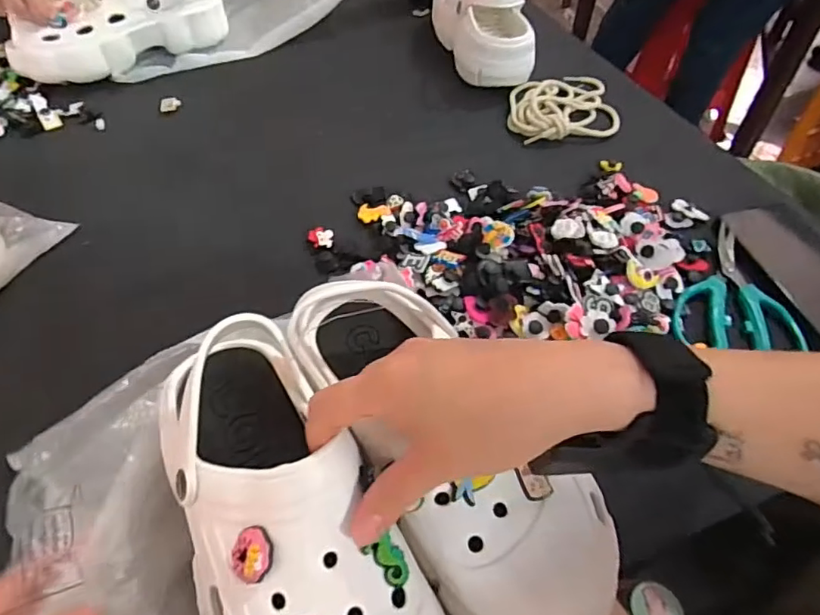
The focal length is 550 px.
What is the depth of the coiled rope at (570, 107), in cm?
65.5
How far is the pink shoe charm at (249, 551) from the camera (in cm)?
26.3
